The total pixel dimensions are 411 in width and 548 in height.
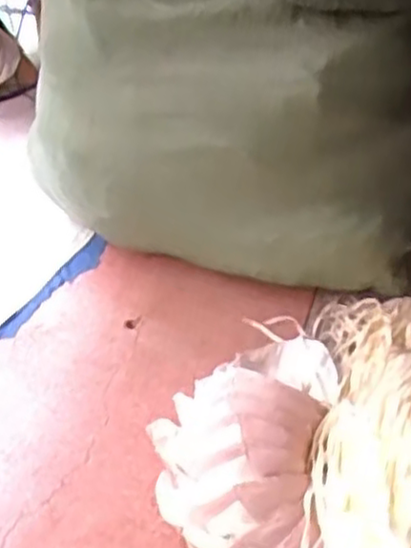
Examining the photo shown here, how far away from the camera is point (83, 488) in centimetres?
100.4

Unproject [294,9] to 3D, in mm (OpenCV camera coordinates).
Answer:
(127, -377, 1018)

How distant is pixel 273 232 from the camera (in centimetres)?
115.7

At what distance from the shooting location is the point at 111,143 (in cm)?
116.5

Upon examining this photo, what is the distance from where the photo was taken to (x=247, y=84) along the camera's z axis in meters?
1.068

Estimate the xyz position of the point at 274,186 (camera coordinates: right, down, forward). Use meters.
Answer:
(0.109, -0.138, 1.128)

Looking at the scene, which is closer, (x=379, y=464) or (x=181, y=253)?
(x=379, y=464)

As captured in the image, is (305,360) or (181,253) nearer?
(305,360)

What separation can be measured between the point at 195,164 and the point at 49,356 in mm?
391

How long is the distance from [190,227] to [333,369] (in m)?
0.336

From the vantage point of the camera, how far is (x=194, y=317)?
4.068ft

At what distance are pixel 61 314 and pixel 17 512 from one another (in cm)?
36.8

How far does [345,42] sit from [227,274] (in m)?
0.443

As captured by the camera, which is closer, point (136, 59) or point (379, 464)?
point (379, 464)

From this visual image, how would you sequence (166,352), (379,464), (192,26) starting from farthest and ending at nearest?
(166,352)
(192,26)
(379,464)

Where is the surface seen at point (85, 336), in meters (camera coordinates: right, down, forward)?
(-0.199, 0.105, 1.216)

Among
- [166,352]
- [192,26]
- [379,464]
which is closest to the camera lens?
[379,464]

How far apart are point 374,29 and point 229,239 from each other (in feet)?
1.297

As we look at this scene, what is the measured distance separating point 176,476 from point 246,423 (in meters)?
0.111

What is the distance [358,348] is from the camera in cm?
112.1

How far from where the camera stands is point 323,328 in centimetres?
119.0

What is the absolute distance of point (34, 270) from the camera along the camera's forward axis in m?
1.542

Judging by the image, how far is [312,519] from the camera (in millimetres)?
821
